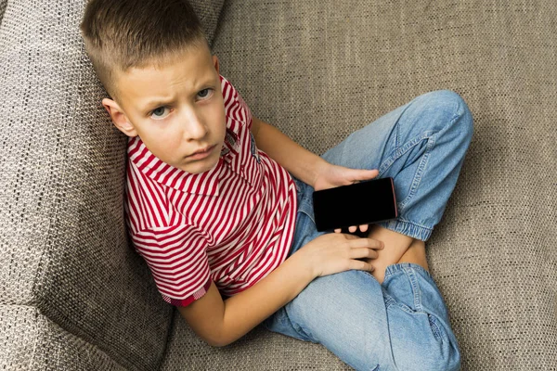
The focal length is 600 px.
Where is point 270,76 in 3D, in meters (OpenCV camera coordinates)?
(-0.02, -0.24, 1.30)

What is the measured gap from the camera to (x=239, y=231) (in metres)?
1.00

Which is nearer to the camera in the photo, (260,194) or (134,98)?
(134,98)

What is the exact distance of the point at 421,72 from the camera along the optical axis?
1.27 metres

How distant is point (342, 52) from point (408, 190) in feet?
1.31

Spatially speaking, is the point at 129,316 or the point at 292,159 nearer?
the point at 129,316

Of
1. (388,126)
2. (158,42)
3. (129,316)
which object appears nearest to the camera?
(158,42)

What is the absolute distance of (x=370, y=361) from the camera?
0.95m

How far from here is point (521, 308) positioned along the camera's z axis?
1018 mm

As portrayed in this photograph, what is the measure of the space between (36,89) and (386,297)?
0.63 metres

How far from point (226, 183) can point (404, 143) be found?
0.33 metres

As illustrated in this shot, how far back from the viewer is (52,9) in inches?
35.4

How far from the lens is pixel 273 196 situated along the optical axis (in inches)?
42.3

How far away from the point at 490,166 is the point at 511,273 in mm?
216

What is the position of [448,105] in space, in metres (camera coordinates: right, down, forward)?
(0.30, -0.14, 1.04)

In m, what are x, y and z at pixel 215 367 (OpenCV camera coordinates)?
(-0.11, 0.31, 1.03)

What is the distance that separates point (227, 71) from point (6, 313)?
0.76 meters

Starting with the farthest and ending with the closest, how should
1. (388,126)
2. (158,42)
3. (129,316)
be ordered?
(388,126) → (129,316) → (158,42)

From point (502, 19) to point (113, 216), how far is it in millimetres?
940

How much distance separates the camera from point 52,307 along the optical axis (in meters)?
0.74

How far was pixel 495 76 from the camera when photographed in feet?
4.04

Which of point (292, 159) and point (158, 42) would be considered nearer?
point (158, 42)

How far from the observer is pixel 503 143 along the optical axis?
1166 millimetres
